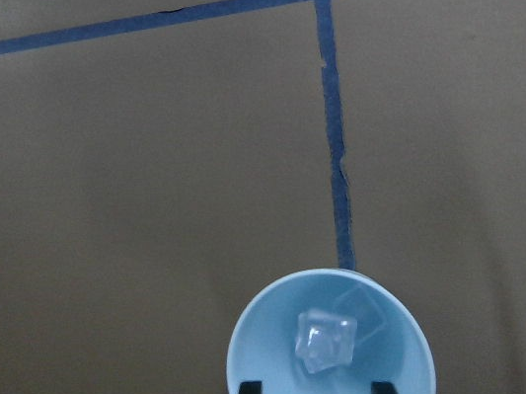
Any idea how wide the ice cube at (326, 340) is? Give it in cm. Digits only. Answer: 2.9
Say the depth of the ice cube at (326, 340). Give it in cm. Digits only. Answer: 23.3
